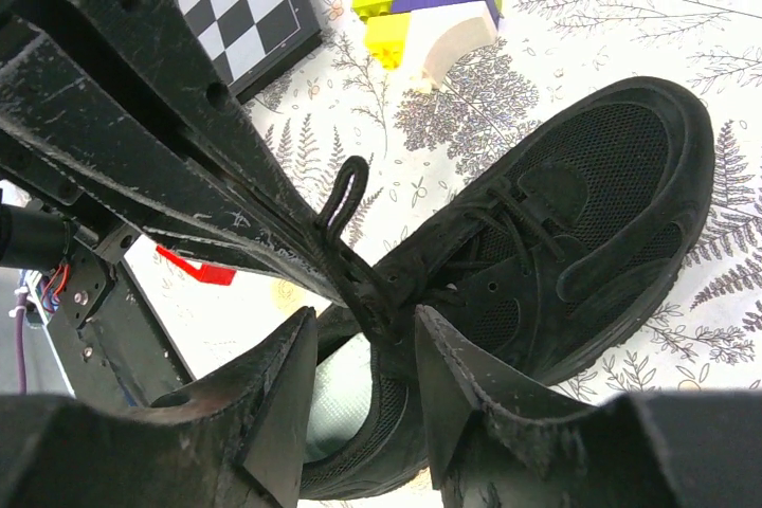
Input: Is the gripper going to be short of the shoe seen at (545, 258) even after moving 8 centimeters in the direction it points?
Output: no
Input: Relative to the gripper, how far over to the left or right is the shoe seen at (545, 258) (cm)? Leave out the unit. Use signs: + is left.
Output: -7
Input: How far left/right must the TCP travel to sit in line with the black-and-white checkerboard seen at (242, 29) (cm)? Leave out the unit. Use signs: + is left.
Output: +10
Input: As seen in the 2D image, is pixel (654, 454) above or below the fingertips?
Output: below
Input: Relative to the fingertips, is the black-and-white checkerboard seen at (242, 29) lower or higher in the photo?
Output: higher
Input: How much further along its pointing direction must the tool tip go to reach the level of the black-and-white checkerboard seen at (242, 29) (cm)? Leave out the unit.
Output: 31
